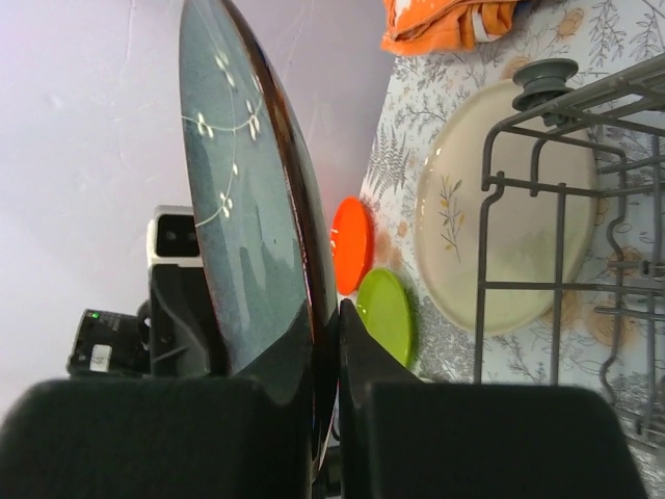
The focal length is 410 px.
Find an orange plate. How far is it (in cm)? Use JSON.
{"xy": [351, 243], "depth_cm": 63.0}
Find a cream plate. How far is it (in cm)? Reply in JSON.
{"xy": [523, 222], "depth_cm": 30.7}
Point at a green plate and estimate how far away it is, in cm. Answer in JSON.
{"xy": [381, 304], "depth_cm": 52.4}
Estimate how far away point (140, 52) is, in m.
0.495
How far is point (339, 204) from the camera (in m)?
0.683
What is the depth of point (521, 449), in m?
0.031
